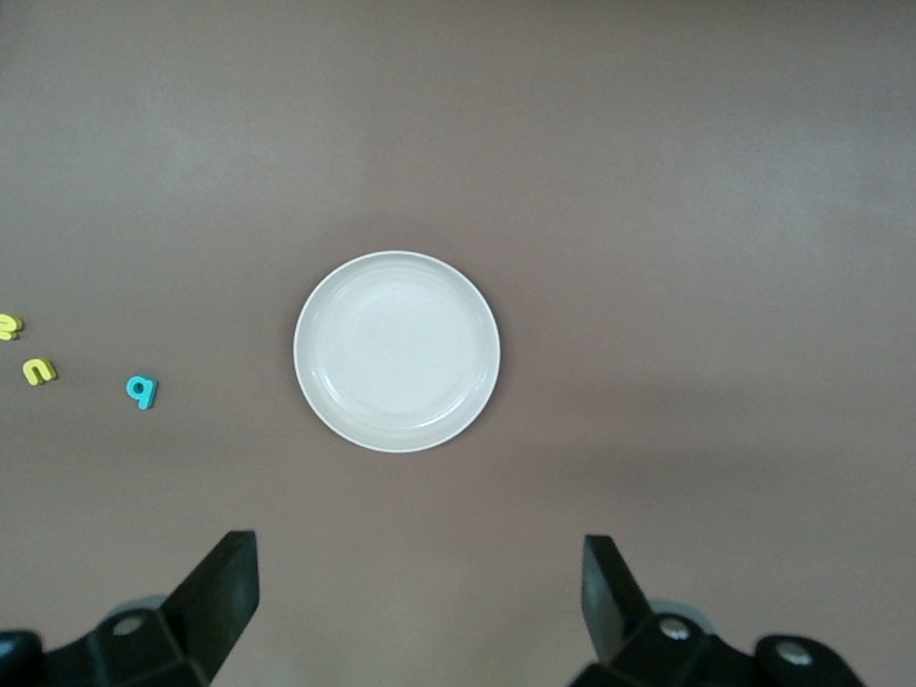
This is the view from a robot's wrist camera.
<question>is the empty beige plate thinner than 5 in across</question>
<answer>Nope.</answer>
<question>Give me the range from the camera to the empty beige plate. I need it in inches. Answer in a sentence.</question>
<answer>The empty beige plate sits 21.7 in from the camera.</answer>
